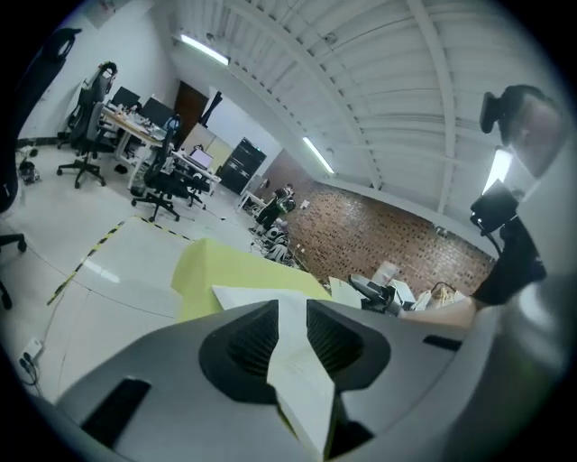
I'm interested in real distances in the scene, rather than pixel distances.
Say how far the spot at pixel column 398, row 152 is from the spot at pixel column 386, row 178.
0.91 m
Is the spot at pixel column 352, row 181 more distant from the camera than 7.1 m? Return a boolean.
False
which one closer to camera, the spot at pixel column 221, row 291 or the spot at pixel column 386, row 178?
The spot at pixel column 221, row 291
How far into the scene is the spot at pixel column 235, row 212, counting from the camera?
4.18 m
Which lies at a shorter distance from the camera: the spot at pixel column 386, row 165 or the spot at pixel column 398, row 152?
The spot at pixel column 398, row 152
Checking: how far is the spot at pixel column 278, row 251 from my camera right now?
2.66 m
